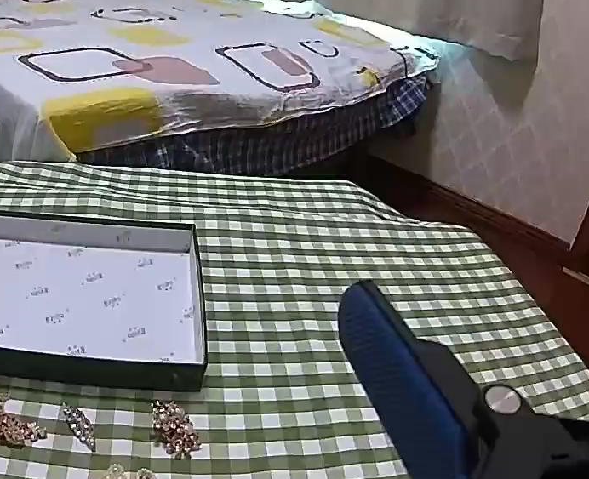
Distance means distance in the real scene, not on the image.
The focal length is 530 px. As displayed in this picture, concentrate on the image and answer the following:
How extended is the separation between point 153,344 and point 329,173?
3.664 feet

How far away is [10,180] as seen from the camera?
2.082 feet

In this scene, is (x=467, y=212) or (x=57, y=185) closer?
(x=57, y=185)

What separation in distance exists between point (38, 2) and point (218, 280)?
157.8cm

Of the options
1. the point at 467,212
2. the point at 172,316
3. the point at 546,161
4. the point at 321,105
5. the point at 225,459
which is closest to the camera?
the point at 225,459

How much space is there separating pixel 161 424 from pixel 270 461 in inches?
3.40

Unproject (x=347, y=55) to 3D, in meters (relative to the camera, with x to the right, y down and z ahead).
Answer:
(0.177, -0.529, 1.488)

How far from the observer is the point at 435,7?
63.01 inches

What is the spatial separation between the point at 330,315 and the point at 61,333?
0.261 meters

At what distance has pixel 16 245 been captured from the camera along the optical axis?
1.667ft

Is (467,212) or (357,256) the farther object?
(467,212)

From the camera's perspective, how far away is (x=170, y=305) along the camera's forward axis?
1.617ft

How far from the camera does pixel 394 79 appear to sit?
155.3 cm

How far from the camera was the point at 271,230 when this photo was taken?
64.4 cm

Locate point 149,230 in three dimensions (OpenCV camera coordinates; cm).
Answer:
(-15.7, -0.9, 55.1)

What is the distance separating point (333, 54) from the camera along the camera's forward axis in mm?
1453

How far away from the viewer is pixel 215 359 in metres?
0.449

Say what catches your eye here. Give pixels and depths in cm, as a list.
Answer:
- gold-toned cluster brooch (177, 428): 36.4 cm
